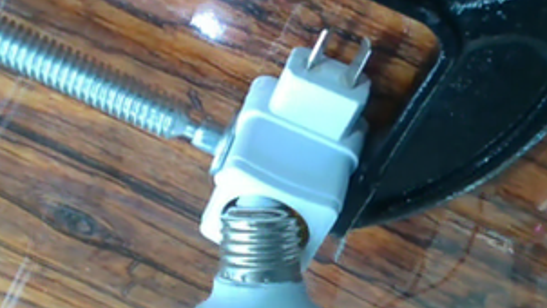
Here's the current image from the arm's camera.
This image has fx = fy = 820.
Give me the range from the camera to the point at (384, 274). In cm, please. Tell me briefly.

34.3 cm from the camera.

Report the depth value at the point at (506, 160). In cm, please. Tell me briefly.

Roughly 25.5 cm from the viewpoint.

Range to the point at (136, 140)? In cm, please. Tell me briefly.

About 32.4 cm.

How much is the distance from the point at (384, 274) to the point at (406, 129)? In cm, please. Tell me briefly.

Just about 10.6 cm.

